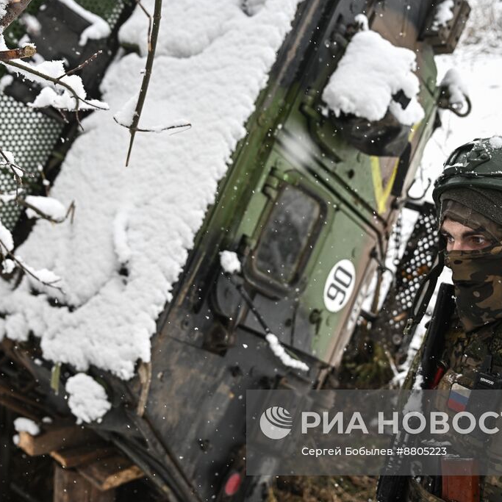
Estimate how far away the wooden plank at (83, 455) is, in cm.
305.3
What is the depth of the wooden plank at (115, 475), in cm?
299.0
